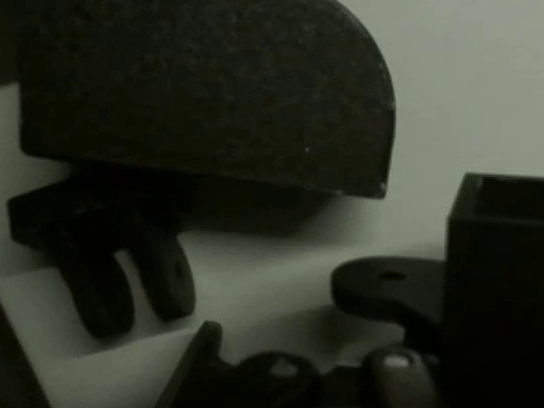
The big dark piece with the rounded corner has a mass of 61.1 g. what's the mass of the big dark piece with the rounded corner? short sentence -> Its mass is 61.1 g.
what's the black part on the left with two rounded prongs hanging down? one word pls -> Bracket
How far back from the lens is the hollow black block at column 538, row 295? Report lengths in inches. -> 5.0
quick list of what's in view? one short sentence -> A big dark piece with a rounded corner, a black part with two prongs, a flat tab with a hole, an open-topped black block and some dark parts along the bottom edge, against a pale background.
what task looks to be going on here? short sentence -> Can't tell for sure from this frame, but it may be handling or sorting black parts.
